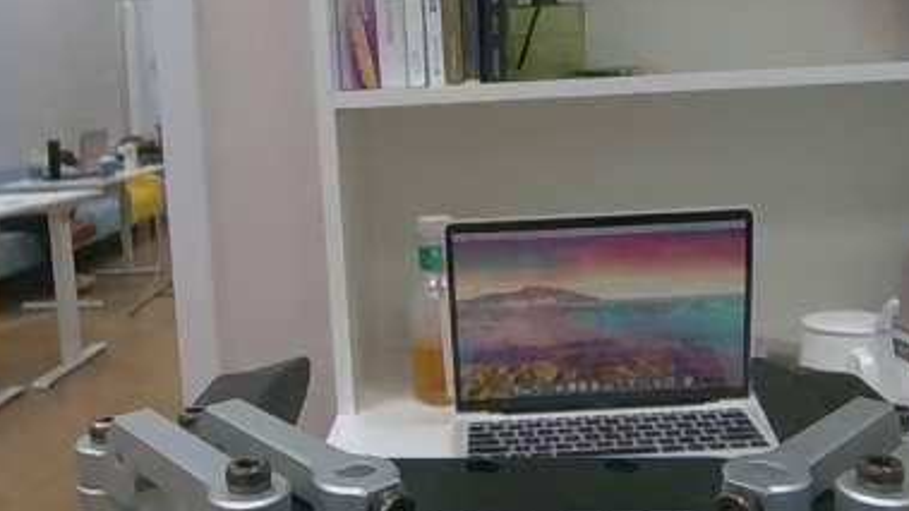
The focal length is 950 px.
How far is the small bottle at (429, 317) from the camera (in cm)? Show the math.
Real span ≈ 20.5 cm
Opposite edges: (428, 217), (430, 404)
Span in the image = sqrt((430 - 428)^2 + (404 - 217)^2) = 187 px
Depth = focal length * real span / span in the image = 950 * 20.5 / 187 = 104.1 cm
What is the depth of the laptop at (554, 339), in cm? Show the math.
Real span ≈ 29.9 cm
Opposite edges: (449, 344), (748, 331)
Span in the image = sqrt((748 - 449)^2 + (344 - 331)^2) = 299 px
Depth = focal length * real span / span in the image = 950 * 29.9 / 299 = 95.0 cm
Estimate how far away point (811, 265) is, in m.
1.250
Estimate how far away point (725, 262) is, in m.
0.925
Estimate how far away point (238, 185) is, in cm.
124.4
